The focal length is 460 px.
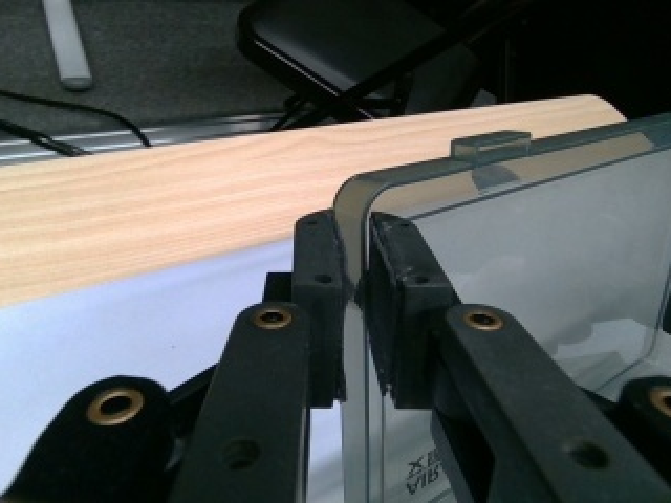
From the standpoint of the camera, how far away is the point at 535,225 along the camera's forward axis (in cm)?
15.8

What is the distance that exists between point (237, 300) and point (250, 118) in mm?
1121

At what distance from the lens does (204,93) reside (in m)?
1.254

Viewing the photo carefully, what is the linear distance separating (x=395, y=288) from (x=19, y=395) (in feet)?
0.554

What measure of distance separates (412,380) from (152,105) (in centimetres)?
125.9

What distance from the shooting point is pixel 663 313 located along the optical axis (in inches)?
8.78

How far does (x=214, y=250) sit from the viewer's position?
0.258 meters

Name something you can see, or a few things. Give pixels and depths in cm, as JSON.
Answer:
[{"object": "lid", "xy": [550, 242], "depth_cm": 16.7}]

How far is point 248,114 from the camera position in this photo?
1264 millimetres

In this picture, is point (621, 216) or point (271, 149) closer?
point (621, 216)

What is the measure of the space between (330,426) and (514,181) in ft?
0.428

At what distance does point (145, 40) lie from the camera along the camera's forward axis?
129.7 cm

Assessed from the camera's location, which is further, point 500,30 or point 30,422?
point 500,30

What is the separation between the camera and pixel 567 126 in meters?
0.458

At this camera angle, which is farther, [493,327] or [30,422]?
[30,422]

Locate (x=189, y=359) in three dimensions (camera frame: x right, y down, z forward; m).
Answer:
(-0.065, 0.048, 0.199)

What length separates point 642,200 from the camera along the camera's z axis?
0.190 metres

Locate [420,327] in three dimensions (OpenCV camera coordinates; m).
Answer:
(0.015, 0.013, 0.079)
